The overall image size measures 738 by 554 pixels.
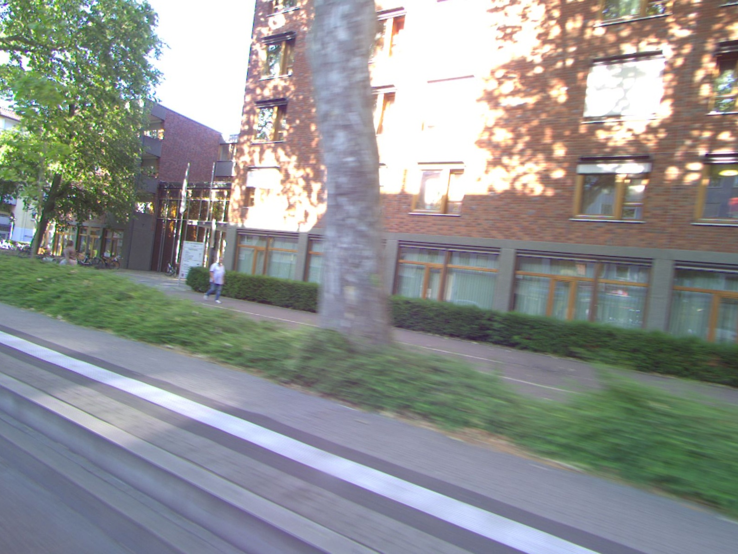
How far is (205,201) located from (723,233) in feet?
107

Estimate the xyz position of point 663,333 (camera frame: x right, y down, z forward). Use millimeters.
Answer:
(7752, 1434, 12008)

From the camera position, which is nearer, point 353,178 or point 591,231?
point 353,178

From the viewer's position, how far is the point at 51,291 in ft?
27.4

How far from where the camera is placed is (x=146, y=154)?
37.8 metres

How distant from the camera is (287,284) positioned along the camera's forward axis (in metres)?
18.0

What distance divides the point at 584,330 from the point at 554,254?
123 inches

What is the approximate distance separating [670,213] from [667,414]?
11953mm

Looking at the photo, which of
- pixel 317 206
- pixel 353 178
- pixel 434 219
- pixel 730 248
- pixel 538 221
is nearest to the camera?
pixel 353 178

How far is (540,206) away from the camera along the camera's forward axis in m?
15.2

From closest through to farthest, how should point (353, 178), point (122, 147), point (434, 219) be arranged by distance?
point (353, 178), point (434, 219), point (122, 147)

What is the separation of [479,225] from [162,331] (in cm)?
1216

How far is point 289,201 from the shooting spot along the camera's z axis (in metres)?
20.7

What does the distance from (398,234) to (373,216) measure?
12506 millimetres

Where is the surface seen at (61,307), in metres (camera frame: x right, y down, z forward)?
(-5.24, 0.51, 7.71)

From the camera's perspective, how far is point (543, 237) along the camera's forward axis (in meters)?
15.1

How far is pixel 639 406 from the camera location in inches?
148

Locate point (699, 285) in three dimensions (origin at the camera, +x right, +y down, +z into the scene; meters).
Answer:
(9.57, 0.23, 13.26)

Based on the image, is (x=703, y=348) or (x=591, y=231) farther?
(x=591, y=231)

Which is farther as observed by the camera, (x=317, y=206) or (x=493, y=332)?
(x=317, y=206)

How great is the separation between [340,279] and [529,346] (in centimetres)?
951

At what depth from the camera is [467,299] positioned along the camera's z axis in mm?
16673

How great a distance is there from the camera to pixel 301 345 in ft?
17.2
